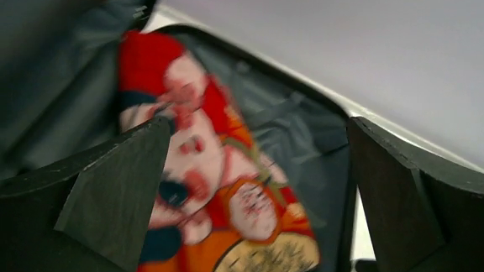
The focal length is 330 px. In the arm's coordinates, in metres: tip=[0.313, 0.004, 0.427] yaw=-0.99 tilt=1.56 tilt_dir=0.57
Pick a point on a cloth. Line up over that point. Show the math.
Cloth: pixel (197, 175)
Spot straight below the gripper: (151, 260)
Error right in the image ≈ 0.036 m
Error up in the image ≈ 0.102 m
Image right, in the arm's axes = (cos(yaw), sin(yaw)) = (cos(-0.99), sin(-0.99)) = (0.549, -0.836)
Image up, in the arm's axes = (-sin(yaw), cos(yaw)) = (0.836, 0.549)
Move = error right · image right + error up · image up = 0.036 · (0.549, -0.836) + 0.102 · (0.836, 0.549) = (0.105, 0.026) m
Goal = tip + move = (0.313, 0.004) + (0.105, 0.026) = (0.418, 0.030) m
Distance to move = √(0.105² + 0.026²) = 0.108 m
Lined up to begin with (within 0.02 m)? 0.108 ≥ 0.02, so no
